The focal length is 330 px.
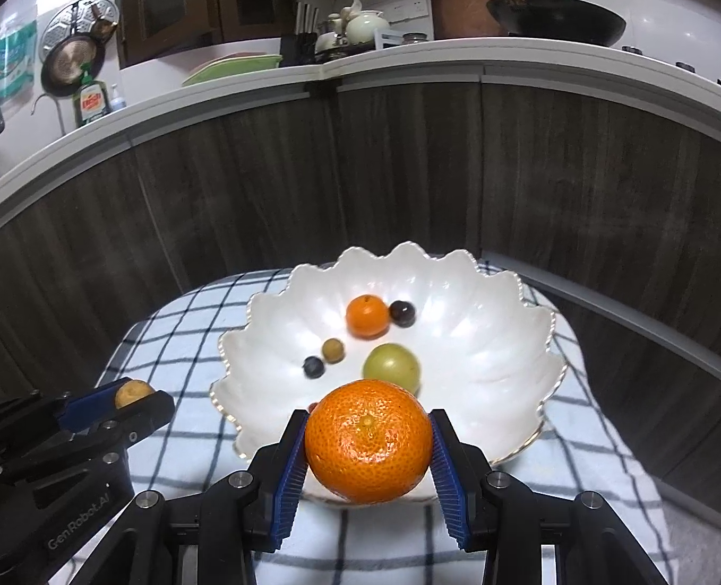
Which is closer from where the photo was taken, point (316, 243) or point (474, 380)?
point (474, 380)

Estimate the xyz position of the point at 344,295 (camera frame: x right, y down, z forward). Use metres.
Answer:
(-0.018, 0.003, 0.365)

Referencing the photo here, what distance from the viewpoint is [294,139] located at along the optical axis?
660 mm

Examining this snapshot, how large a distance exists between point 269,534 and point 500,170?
0.554 metres

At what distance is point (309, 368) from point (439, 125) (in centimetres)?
47.0

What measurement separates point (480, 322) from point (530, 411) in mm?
132

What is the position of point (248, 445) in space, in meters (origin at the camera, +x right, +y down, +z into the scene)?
(-0.073, 0.097, 0.186)

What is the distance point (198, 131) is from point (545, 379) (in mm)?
646

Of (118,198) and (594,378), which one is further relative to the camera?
(594,378)

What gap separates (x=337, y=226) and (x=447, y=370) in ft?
2.025

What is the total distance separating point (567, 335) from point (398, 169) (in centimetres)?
46.6

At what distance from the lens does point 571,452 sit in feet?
0.627

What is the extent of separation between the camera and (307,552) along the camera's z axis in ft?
0.549

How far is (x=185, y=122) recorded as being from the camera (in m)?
0.480

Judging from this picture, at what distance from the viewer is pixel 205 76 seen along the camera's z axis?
70.8 cm

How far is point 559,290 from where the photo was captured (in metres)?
0.490

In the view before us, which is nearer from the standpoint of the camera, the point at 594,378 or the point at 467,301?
the point at 467,301

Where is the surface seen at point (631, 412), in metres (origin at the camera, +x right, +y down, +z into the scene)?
(0.524, 0.214, 0.437)

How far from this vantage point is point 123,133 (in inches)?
15.91

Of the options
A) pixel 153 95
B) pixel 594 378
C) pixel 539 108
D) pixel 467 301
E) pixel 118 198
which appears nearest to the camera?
pixel 467 301

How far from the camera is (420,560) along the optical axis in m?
0.155

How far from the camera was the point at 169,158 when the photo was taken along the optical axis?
488 mm

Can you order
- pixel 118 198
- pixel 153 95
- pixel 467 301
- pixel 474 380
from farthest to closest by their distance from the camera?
pixel 153 95
pixel 118 198
pixel 467 301
pixel 474 380
